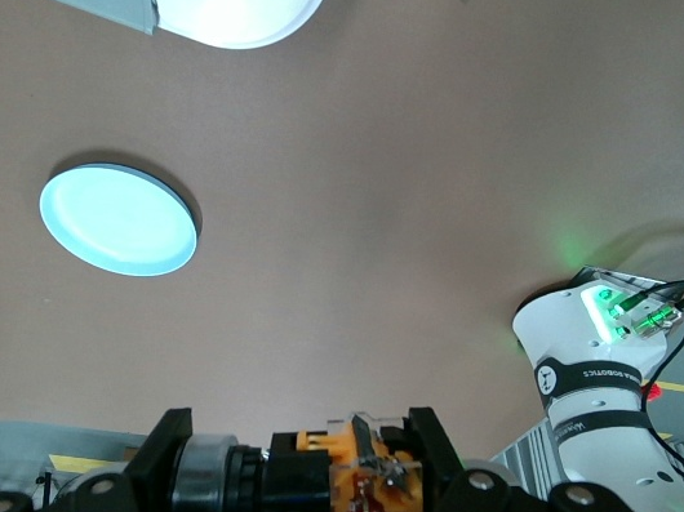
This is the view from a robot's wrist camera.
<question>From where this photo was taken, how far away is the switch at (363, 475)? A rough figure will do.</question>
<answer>It's 13 centimetres away.</answer>
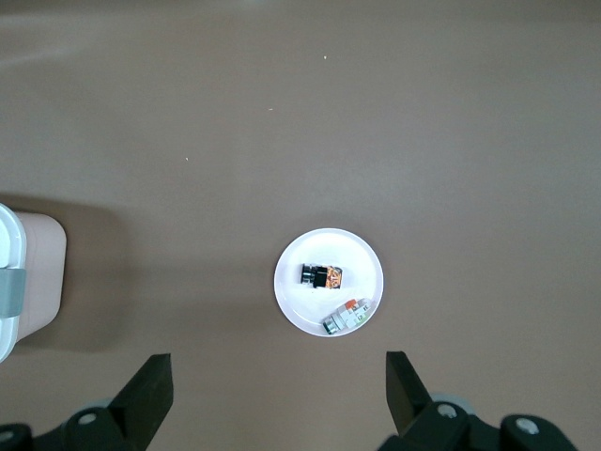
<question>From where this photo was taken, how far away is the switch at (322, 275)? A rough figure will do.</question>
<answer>It's 61 centimetres away.</answer>
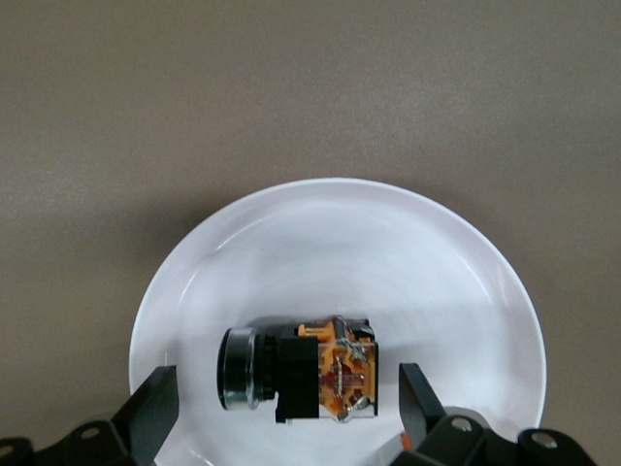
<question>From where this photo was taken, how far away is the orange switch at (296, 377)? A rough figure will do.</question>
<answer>It's 16 centimetres away.</answer>
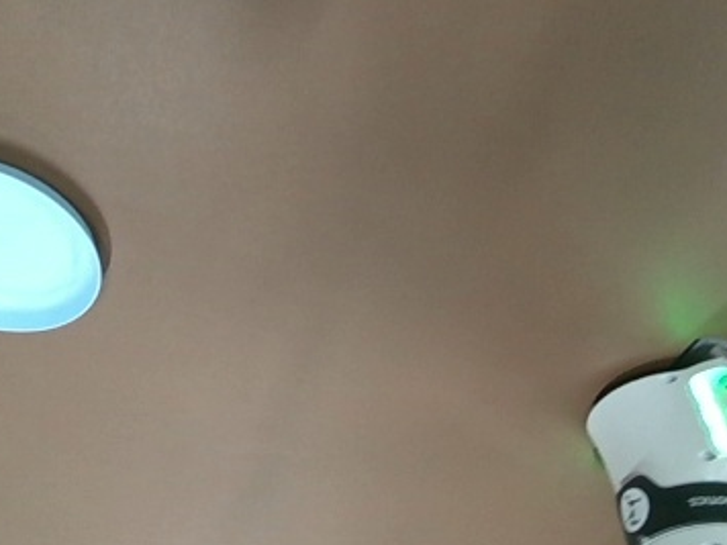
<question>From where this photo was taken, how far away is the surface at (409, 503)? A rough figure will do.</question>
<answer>It's 90 centimetres away.</answer>
